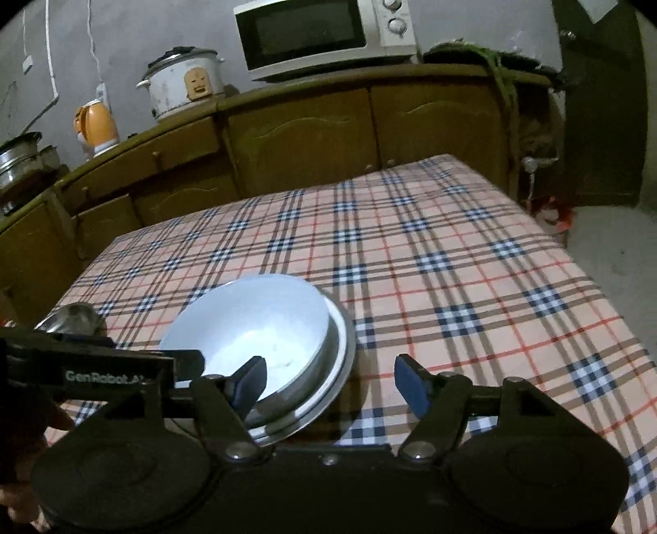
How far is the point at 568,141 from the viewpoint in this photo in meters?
1.065

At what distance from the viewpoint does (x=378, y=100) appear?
0.639 metres

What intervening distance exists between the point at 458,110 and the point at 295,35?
0.468 meters

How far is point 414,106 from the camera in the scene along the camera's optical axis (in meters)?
0.639

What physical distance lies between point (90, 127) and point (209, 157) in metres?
0.590

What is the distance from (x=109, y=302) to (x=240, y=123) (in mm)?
540

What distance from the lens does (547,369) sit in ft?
0.661

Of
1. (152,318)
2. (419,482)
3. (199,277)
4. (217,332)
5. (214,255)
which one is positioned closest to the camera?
(419,482)

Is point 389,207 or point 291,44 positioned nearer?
point 389,207

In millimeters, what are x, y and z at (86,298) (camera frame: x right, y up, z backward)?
(-474, -20, -455)

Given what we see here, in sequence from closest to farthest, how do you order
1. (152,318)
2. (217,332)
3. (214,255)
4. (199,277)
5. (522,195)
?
(217,332), (152,318), (199,277), (214,255), (522,195)

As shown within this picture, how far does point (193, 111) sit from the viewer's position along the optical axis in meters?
0.668

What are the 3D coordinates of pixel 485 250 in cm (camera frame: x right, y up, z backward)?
(19.5, 4.7, -34.6)

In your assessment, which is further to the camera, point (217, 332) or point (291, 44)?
point (291, 44)

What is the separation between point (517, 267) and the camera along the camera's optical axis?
0.306m

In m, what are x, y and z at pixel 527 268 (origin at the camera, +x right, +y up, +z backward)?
(0.227, 0.022, -0.299)

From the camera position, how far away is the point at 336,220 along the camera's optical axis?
0.489m

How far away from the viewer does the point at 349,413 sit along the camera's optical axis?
22.0 cm

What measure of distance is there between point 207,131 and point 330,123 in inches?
12.76

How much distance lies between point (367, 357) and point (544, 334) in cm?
16.8

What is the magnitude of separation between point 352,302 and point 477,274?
146 mm

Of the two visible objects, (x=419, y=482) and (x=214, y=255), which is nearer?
(x=419, y=482)

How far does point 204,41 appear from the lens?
0.881 metres
